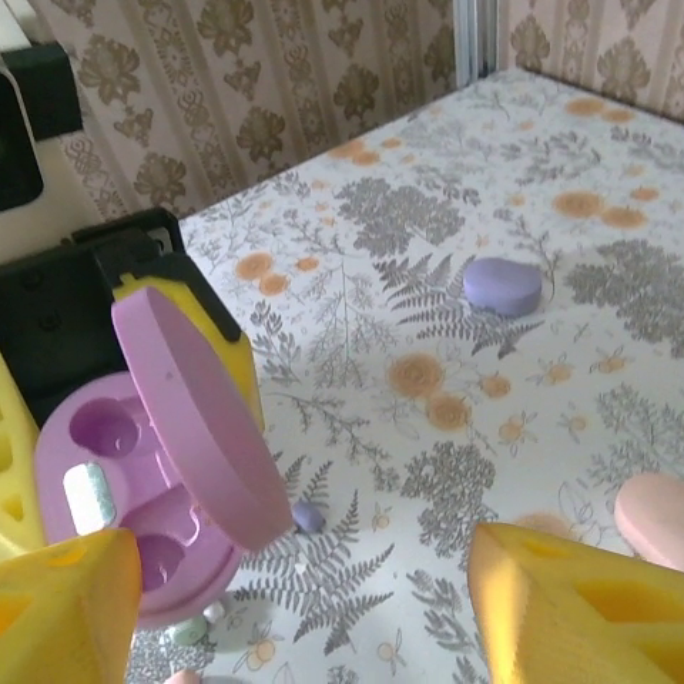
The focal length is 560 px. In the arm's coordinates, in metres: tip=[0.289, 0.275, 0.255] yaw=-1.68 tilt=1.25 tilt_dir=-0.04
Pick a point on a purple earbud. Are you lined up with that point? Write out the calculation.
Purple earbud: pixel (307, 516)
Spot straight below the gripper: below the image
Offset right in the image ~ -0.045 m
Offset up in the image ~ 0.131 m
Image right, in the arm's axes = (cos(yaw), sin(yaw)) = (cos(-1.68), sin(-1.68)) = (-0.109, -0.994)
Image up, in the arm's axes = (-sin(yaw), cos(yaw)) = (0.994, -0.109)
Move = offset right * image right + offset up * image up = -0.045 * (-0.109, -0.994) + 0.131 * (0.994, -0.109) = (0.135, 0.030) m
Target = tip + move = (0.289, 0.275) + (0.135, 0.030) = (0.424, 0.305) m
Length of the move = sqrt(0.135**2 + 0.030**2) = 0.138 m
Lined up (within 0.02 m)? 0.138 >= 0.02, so no
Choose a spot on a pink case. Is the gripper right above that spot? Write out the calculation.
Pink case: pixel (679, 523)
Spot straight below the gripper: below the image
Offset right in the image ~ 0.150 m
Offset up in the image ~ 0.092 m
Image right, in the arm's axes = (cos(yaw), sin(yaw)) = (cos(-1.68), sin(-1.68)) = (-0.109, -0.994)
Image up, in the arm's axes = (-sin(yaw), cos(yaw)) = (0.994, -0.109)
Move = offset right * image right + offset up * image up = 0.150 * (-0.109, -0.994) + 0.092 * (0.994, -0.109) = (0.075, -0.159) m
Target = tip + move = (0.289, 0.275) + (0.075, -0.159) = (0.364, 0.116) m
Length of the move = sqrt(0.075**2 + (-0.159)**2) = 0.176 m
Lined up (within 0.02 m)? 0.176 >= 0.02, so no
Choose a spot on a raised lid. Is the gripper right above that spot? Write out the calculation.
Raised lid: pixel (201, 421)
Spot straight below the gripper: below the image
Offset right in the image ~ -0.014 m
Offset up in the image ~ 0.020 m
Image right, in the arm's axes = (cos(yaw), sin(yaw)) = (cos(-1.68), sin(-1.68)) = (-0.109, -0.994)
Image up, in the arm's axes = (-sin(yaw), cos(yaw)) = (0.994, -0.109)
Move = offset right * image right + offset up * image up = -0.014 * (-0.109, -0.994) + 0.020 * (0.994, -0.109) = (0.021, 0.012) m
Target = tip + move = (0.289, 0.275) + (0.021, 0.012) = (0.310, 0.287) m
Length of the move = sqrt(0.021**2 + 0.012**2) = 0.024 m
Lined up (within 0.02 m)? 0.024 >= 0.02, so no
